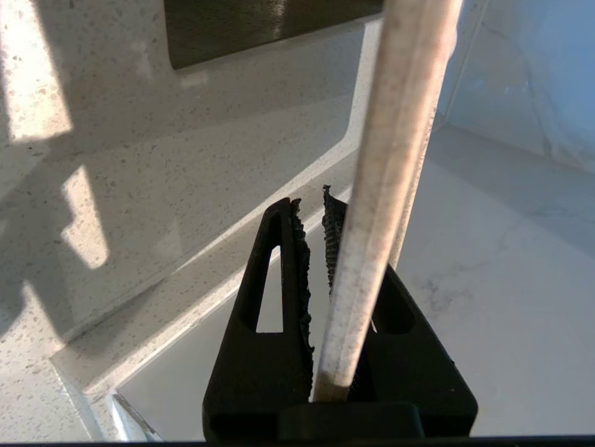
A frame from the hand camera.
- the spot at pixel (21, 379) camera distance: 0.254 metres
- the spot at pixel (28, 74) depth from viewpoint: 0.178 metres
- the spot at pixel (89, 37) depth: 0.192 metres
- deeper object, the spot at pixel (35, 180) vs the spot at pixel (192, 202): The spot at pixel (192, 202)
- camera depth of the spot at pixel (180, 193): 0.296 metres
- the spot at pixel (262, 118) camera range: 0.337 metres
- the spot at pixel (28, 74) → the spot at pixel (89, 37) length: 0.035 metres
